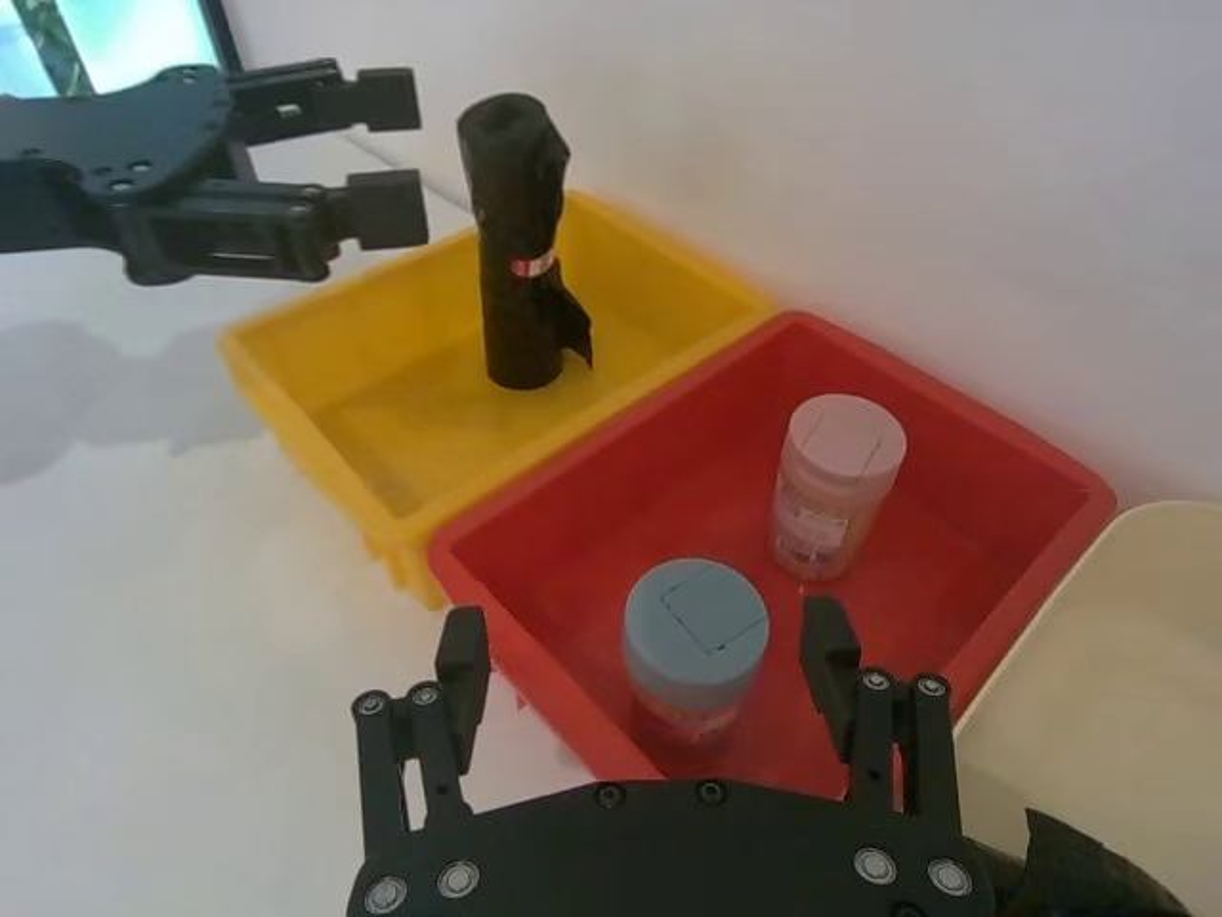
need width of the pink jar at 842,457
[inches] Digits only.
1.7
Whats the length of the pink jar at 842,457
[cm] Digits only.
8.8
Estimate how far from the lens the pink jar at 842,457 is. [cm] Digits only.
30.9
